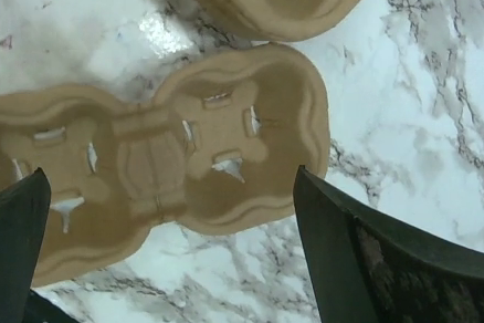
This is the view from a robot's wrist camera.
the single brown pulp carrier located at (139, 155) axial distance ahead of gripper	0.06 m
